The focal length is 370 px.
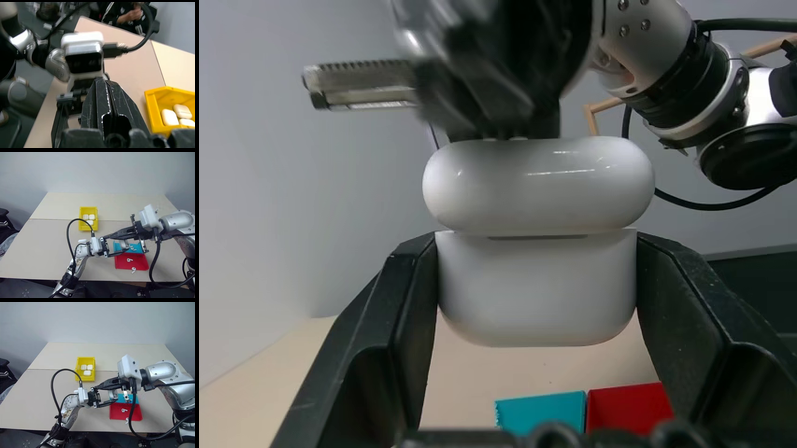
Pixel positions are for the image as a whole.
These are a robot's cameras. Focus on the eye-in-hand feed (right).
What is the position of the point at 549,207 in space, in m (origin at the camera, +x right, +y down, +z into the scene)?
(0.011, -0.004, 0.075)

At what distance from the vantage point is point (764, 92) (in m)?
0.23

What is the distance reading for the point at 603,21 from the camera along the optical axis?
0.603 ft

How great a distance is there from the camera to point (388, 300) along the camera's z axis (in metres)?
0.07

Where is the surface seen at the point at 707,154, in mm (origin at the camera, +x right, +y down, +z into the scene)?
(144, -50, 252)

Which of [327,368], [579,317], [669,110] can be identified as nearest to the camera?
[327,368]

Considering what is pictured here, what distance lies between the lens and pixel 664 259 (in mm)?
78

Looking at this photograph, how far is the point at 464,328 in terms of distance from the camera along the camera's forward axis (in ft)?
0.29

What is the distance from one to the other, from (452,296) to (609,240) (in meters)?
0.04

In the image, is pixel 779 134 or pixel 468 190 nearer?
pixel 468 190

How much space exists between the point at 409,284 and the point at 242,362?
790 millimetres

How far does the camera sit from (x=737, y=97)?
226 millimetres

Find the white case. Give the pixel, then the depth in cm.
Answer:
(537, 286), 8.4 cm

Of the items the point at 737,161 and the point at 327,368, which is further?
the point at 737,161

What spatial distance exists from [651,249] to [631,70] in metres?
0.15

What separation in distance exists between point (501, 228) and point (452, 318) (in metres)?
0.03

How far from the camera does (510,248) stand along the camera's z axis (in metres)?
0.08

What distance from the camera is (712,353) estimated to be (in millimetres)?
60
